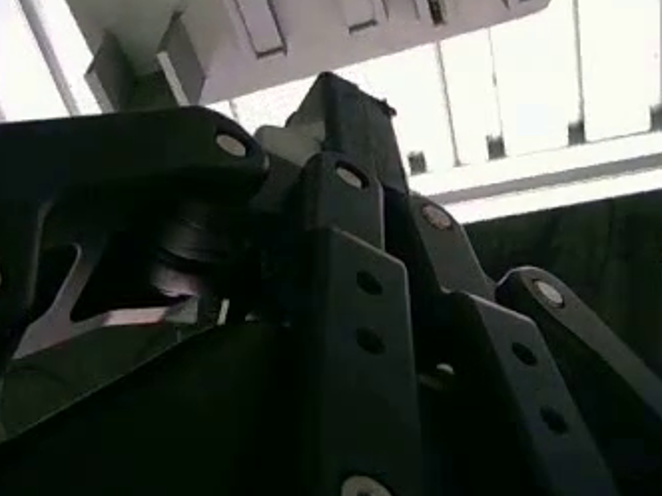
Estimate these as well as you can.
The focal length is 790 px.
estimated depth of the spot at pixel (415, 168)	16 inches
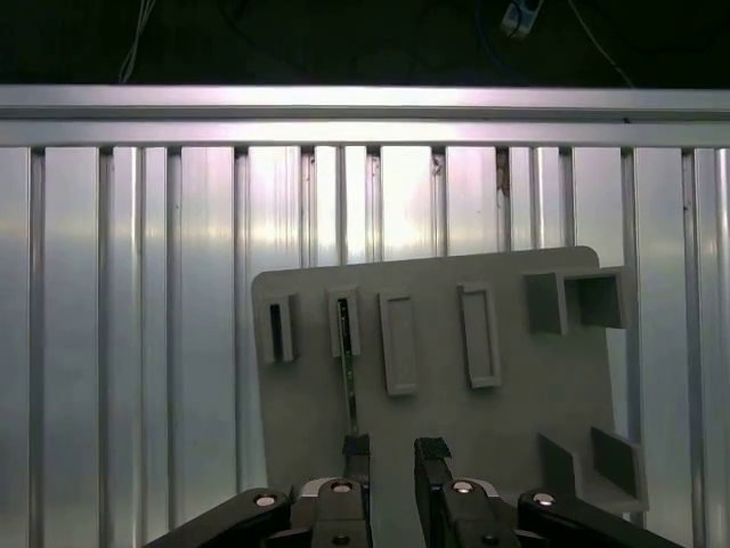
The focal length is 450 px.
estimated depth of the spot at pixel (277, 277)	10 inches
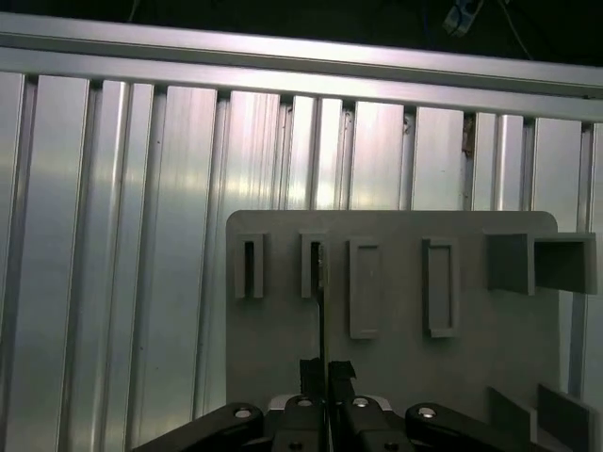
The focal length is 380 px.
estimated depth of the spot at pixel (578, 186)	10 inches
